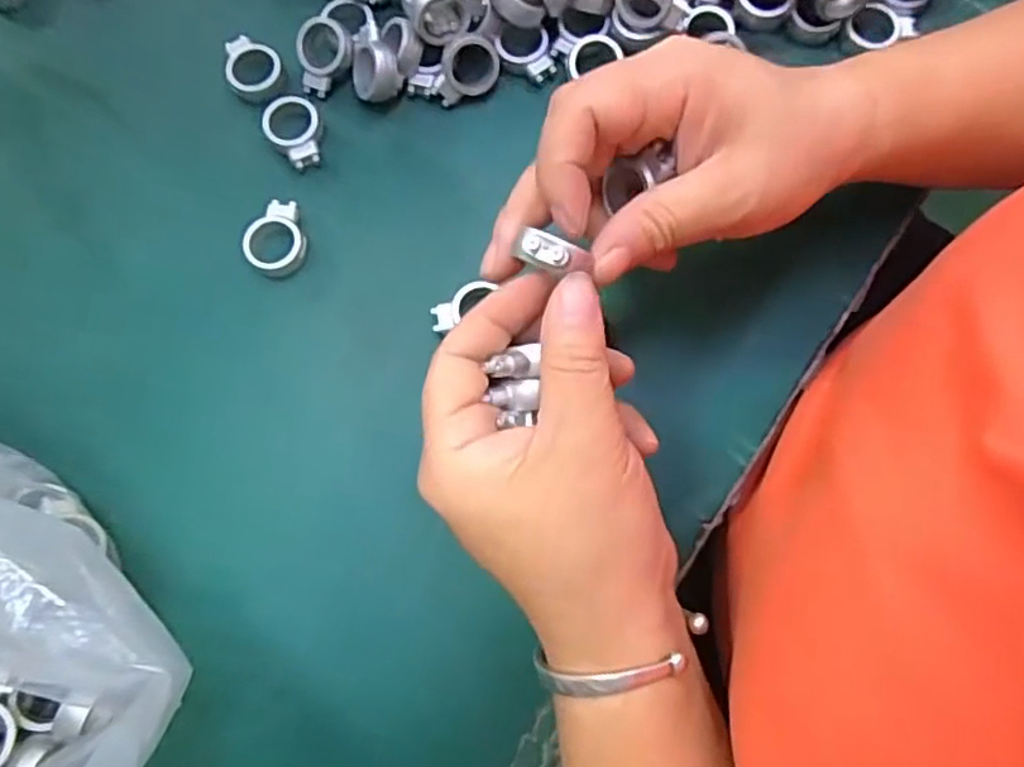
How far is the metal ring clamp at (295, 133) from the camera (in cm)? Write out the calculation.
Edges: (298, 96), (298, 171)
Real size ≈ 3.5 cm
Size in pixels = 171 - 96 = 75 px
Focal length ≈ 730 px
Depth = focal length * real size / size in pixels = 730 * 3.5 / 75 = 34.1 cm
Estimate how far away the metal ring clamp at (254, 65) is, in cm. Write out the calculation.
Edges: (249, 38), (249, 103)
Real size ≈ 3.1 cm
Size in pixels = 103 - 38 = 65 px
Depth = focal length * real size / size in pixels = 730 * 3.1 / 65 = 34.8 cm
